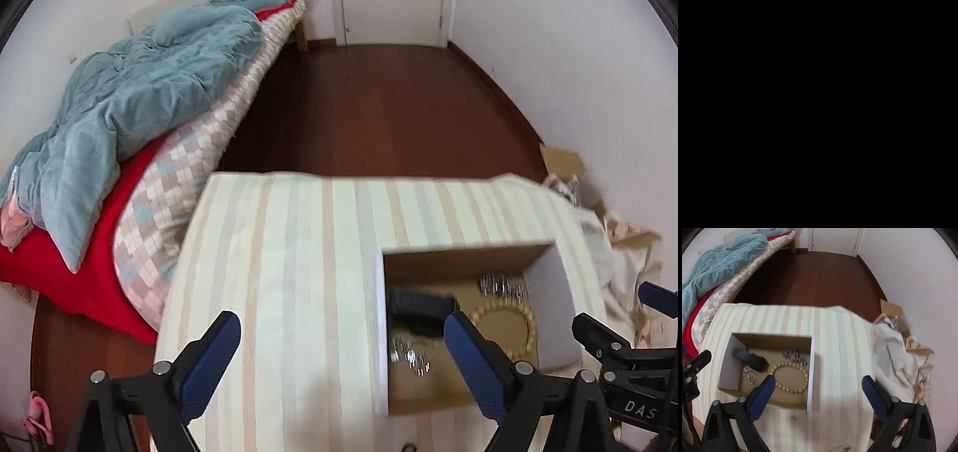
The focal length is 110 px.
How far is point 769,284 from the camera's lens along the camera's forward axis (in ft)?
3.353

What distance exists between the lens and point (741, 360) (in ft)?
0.686

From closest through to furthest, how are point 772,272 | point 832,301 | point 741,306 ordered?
point 741,306, point 832,301, point 772,272

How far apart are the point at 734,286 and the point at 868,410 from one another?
0.762 m

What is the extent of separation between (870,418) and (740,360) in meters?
0.333

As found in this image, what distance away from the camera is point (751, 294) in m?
0.939

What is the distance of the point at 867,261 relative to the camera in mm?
1269

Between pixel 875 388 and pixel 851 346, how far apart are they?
185 millimetres

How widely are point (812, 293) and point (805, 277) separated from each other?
1.048 ft

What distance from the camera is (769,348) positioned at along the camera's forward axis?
0.757ft

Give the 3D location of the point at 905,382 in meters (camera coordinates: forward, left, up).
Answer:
(0.451, -0.497, -0.238)

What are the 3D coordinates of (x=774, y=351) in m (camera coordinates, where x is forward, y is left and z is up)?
(0.236, 0.106, -0.026)

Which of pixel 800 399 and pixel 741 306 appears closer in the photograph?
pixel 800 399

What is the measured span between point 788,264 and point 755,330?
59.37 inches

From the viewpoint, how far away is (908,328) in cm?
62.6

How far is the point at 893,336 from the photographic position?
521 mm

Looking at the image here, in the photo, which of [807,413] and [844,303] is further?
[844,303]

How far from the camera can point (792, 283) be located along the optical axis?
3.423ft

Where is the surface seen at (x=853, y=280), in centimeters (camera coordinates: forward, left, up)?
(117.5, -42.1, 74.9)

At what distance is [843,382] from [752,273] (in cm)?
82.3

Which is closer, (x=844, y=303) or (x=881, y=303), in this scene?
(x=881, y=303)

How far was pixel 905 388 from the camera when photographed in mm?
442

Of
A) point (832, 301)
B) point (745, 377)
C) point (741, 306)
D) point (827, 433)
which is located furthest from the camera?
point (832, 301)
